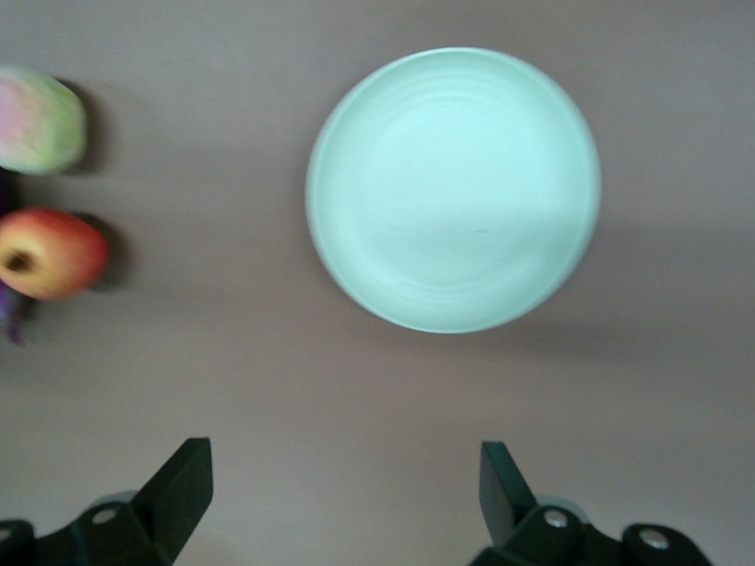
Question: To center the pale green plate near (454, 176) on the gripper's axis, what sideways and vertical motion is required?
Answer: right by 74 mm, up by 124 mm

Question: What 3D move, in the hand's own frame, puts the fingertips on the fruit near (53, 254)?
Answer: left by 253 mm, up by 61 mm, forward by 215 mm

